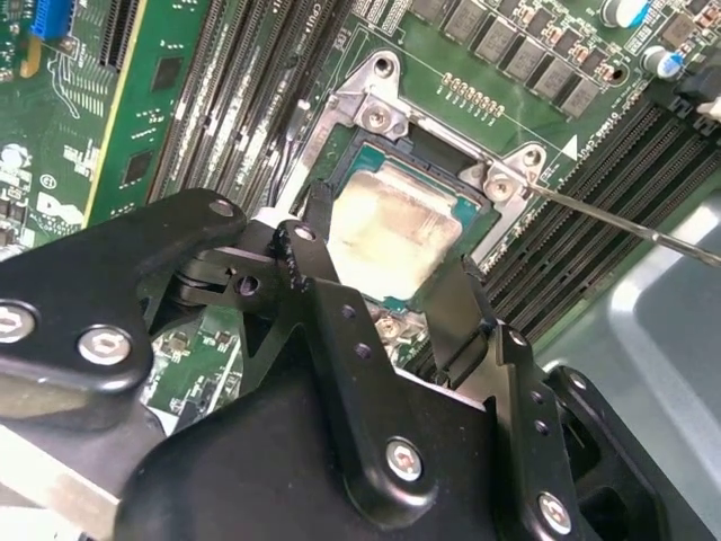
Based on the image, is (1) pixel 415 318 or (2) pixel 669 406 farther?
(1) pixel 415 318

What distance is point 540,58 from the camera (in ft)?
0.41

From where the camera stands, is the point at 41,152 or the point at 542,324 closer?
the point at 41,152

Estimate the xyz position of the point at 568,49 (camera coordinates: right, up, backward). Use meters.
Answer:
(0.060, 0.062, -0.126)

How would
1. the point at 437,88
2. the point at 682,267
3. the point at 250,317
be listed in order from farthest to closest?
the point at 682,267 > the point at 437,88 > the point at 250,317

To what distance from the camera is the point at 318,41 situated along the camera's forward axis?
0.13 meters

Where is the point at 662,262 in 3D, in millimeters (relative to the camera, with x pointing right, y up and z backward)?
(112, 2, -162)

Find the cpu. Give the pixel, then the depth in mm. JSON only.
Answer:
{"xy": [394, 231], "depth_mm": 152}

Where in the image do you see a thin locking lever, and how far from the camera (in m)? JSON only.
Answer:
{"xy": [629, 225], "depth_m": 0.107}

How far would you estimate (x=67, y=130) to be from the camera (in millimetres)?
142

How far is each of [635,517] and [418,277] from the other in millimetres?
96

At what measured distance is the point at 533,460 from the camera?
0.07 metres

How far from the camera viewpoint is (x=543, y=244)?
16.3 centimetres

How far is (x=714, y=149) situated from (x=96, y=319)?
174 mm

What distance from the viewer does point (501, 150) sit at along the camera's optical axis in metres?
0.14

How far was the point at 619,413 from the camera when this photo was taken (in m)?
0.15

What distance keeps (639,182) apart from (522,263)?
46 mm

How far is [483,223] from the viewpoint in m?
0.16

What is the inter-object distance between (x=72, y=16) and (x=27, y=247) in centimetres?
8.9
